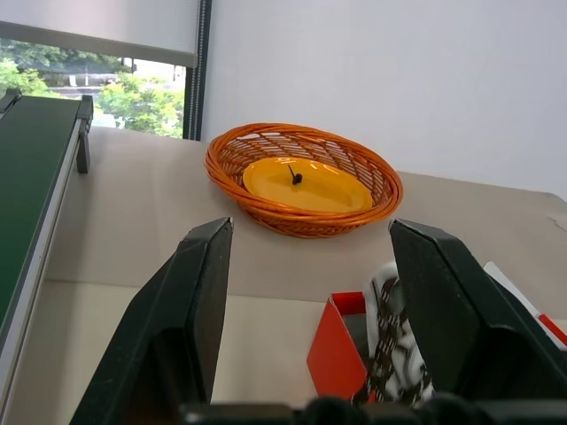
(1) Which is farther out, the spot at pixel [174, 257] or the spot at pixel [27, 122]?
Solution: The spot at pixel [27, 122] is farther.
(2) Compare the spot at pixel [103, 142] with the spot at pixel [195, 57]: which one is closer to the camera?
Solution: Pretty sure it's the spot at pixel [103, 142].
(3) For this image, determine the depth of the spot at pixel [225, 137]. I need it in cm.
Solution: It's about 50.0 centimeters away.
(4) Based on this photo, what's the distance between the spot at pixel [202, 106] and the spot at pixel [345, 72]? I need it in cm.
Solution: About 31.7 centimeters apart.
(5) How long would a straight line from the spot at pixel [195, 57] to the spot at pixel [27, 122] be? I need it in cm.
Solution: Looks like 38.7 centimeters.
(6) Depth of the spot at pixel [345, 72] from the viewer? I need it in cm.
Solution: The spot at pixel [345, 72] sits about 73.6 centimeters away.
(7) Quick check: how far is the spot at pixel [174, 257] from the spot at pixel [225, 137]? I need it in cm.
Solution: Just about 44.6 centimeters.
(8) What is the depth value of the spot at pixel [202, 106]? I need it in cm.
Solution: It's roughly 76.7 centimeters from the lens.
